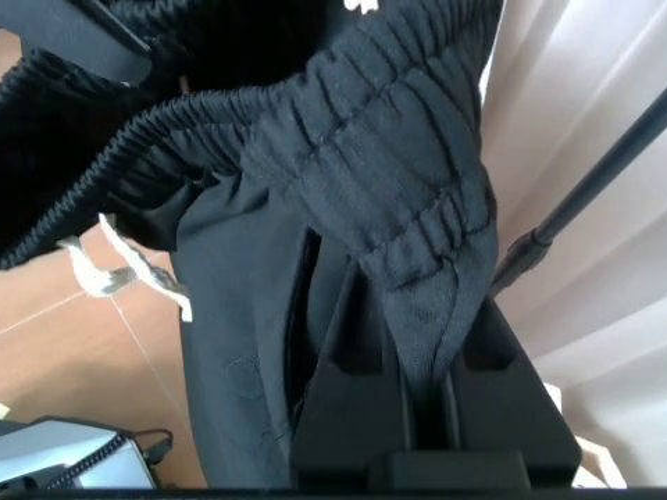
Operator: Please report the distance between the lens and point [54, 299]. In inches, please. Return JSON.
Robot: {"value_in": 48.0}
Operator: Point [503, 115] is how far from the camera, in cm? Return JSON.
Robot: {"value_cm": 89.4}
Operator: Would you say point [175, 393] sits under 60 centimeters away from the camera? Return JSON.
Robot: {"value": false}
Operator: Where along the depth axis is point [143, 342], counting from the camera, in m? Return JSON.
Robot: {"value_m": 1.198}
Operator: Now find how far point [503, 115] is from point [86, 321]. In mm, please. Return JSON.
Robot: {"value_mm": 1137}
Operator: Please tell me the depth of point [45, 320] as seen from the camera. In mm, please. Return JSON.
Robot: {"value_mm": 1187}
